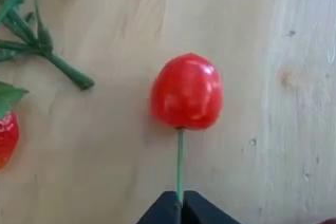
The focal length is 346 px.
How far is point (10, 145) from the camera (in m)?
0.102
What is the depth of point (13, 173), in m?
0.112
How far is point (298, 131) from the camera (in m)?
0.136
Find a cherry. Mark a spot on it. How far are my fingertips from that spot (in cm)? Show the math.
Where the fingertips would meet: at (188, 211), depth ≈ 10.9 cm
Cherry: at (186, 91), depth ≈ 10.9 cm
Ahead = object depth - fingertip depth = 10.9 - 10.9 = 0.0 cm
Right of the fingertips ≈ -0.1 cm
Down from the fingertips ≈ -3.8 cm
Distance = √(ahead² + right² + down²) = √(0.0² + (-0.1)² + (-3.8)²) = 3.8 cm
